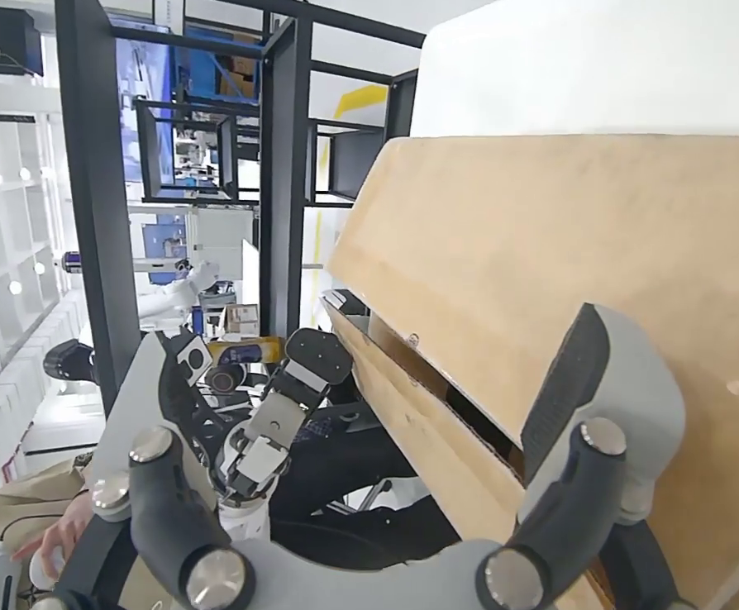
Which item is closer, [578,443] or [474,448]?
[578,443]

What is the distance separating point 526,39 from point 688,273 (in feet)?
1.247

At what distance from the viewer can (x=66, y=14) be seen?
1.689ft

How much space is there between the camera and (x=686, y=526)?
0.109 meters

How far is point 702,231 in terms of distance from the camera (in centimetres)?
11.8

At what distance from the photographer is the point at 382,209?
0.311 meters

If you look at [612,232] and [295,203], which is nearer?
[612,232]

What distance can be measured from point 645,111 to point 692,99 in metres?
0.035

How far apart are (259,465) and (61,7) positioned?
0.655 meters

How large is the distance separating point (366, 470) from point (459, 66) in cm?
81.3

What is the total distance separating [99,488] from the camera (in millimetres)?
79

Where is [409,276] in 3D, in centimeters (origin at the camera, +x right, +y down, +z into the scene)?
(2.4, -1.6, 25.1)

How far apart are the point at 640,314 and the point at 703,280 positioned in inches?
0.87

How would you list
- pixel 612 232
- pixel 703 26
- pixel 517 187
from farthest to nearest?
pixel 703 26, pixel 517 187, pixel 612 232

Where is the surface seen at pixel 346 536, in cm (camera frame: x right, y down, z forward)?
(-4.7, 47.0, 82.7)

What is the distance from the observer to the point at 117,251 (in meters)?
0.789

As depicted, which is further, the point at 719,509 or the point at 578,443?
the point at 719,509

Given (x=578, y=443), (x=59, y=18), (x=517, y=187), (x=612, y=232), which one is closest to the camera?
(x=578, y=443)

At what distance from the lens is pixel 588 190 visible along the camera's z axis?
155mm

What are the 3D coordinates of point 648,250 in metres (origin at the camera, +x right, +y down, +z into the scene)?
(0.096, -0.018, 0.132)

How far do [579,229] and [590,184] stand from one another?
0.062ft

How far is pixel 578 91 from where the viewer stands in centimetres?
33.6

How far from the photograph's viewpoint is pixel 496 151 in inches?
8.03
